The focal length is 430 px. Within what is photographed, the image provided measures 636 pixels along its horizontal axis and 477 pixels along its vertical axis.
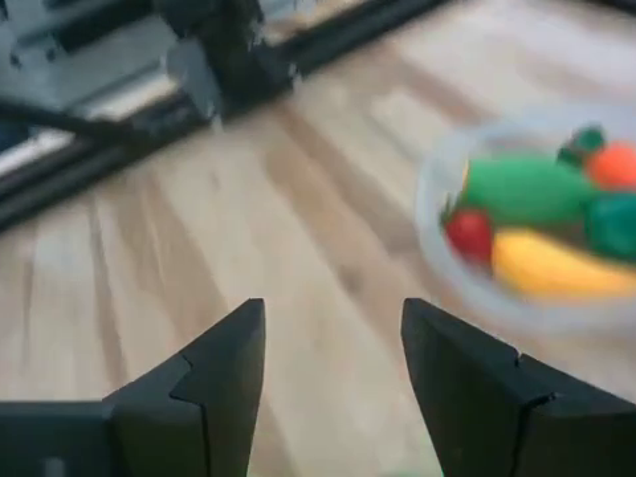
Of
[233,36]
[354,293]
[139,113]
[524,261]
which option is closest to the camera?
[524,261]

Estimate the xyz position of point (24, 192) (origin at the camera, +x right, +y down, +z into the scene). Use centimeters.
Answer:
(-34.3, -5.3, 48.4)

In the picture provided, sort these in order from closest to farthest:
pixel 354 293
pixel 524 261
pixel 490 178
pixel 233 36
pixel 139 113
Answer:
pixel 524 261 < pixel 490 178 < pixel 354 293 < pixel 233 36 < pixel 139 113

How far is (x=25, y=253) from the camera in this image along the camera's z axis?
1.447 feet

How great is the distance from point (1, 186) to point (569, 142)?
59.1 cm

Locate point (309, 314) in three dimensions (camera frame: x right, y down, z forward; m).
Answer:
(-0.007, 0.057, 0.324)

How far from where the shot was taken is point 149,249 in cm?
40.4

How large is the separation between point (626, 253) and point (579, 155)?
9.1cm

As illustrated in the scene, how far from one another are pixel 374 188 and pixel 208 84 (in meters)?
0.268

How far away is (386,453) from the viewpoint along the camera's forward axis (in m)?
0.255

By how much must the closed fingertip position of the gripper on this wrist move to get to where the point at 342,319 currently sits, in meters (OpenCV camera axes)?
(0.013, 0.040, 0.205)

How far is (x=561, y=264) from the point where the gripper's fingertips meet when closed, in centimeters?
21.1

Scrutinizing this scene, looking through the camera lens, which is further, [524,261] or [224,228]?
[224,228]

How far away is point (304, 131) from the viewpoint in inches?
18.27

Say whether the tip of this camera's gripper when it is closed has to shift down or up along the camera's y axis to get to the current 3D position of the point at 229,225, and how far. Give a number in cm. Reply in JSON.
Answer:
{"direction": "up", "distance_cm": 3.1}

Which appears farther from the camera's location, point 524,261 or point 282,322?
point 282,322

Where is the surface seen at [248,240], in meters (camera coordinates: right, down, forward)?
(-0.063, 0.002, 0.383)

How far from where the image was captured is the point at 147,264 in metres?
0.391

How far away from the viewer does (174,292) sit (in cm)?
36.4

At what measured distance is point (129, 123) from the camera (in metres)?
0.478

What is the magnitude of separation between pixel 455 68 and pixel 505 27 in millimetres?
89

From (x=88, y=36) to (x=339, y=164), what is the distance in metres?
0.610

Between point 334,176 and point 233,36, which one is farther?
point 233,36

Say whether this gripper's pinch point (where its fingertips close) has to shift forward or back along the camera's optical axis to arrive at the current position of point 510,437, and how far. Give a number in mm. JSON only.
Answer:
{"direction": "back", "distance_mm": 46}

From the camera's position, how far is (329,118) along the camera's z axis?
0.467 meters

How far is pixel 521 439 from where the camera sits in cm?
6.1

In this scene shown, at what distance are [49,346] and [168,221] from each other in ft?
0.498
